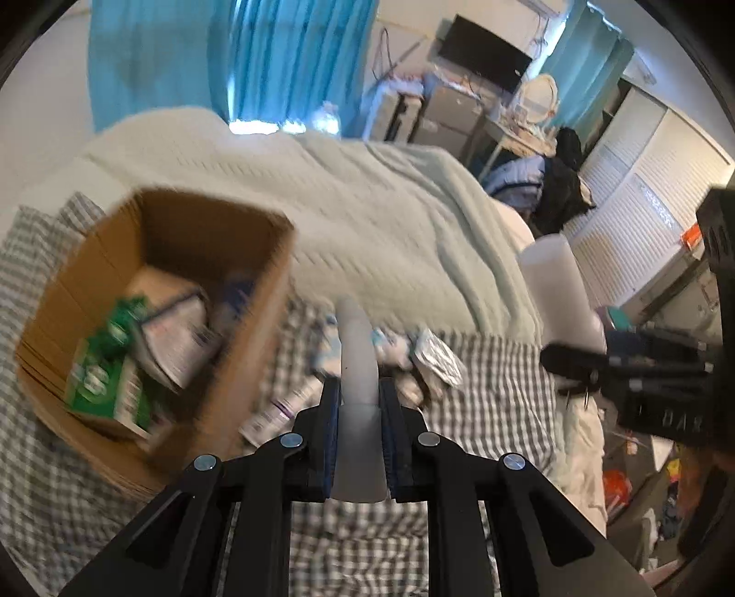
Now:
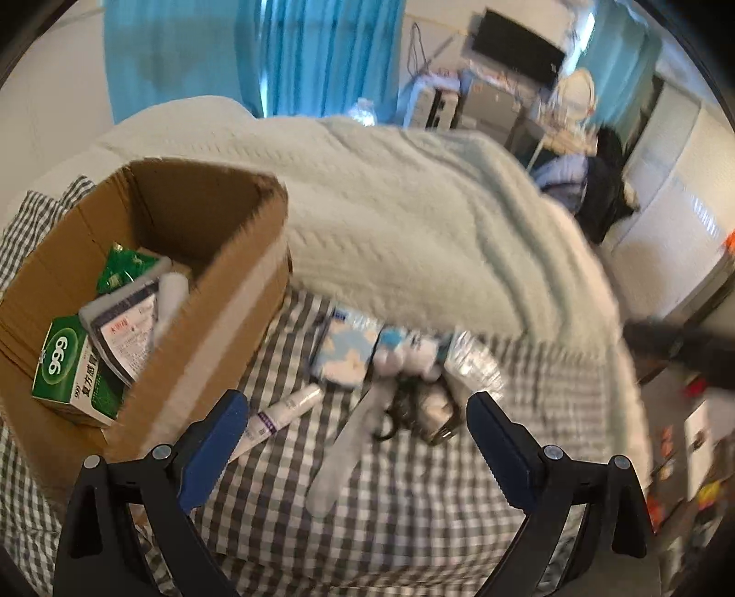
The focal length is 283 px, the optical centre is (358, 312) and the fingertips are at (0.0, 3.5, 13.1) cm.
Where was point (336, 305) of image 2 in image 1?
[326, 312]
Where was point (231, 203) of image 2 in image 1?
[243, 233]
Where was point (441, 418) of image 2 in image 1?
[415, 398]
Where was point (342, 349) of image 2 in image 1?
[335, 348]
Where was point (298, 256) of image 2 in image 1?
[293, 273]
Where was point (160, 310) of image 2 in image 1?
[187, 327]
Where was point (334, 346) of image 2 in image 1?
[329, 347]
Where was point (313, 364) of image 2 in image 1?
[313, 361]
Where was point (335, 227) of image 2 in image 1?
[320, 245]
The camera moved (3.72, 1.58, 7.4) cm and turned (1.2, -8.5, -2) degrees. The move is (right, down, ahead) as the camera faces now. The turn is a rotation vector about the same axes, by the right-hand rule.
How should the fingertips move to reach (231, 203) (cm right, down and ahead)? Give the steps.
Match in image 1: (243, 233)
Lens distortion: too large to triangulate
Estimated depth: about 22.6 cm
Right of the camera: about -11.7 cm
Down from the camera: about -10.0 cm
Offset = (right, down, depth) - fingertips = (-11.7, -10.0, 22.6) - (0.0, 3.5, 13.1) = (-11.7, -13.5, 9.5) cm
Between the fingers? no
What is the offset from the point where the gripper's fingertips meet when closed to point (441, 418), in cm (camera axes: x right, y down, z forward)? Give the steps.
Match in image 1: (415, 398)
Lens distortion: too large to triangulate
Estimated depth: about 26.6 cm
Right of the camera: about 8.5 cm
Down from the camera: about 10.8 cm
Offset = (right, down, depth) - fingertips = (8.5, 10.8, 26.6) - (0.0, 3.5, 13.1) = (8.5, 7.3, 13.5) cm
Between the fingers? no
